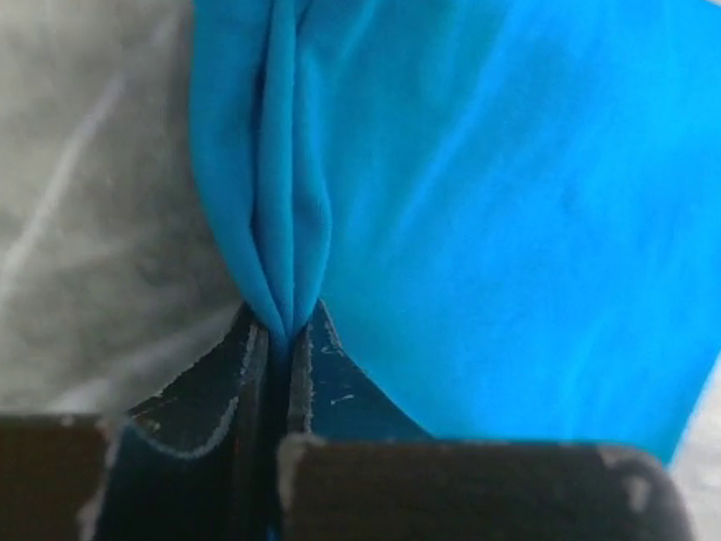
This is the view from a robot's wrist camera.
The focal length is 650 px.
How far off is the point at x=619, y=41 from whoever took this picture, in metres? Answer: The depth is 0.181 m.
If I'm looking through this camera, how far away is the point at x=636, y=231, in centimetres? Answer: Looks like 22.1 cm.
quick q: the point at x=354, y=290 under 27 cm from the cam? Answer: yes
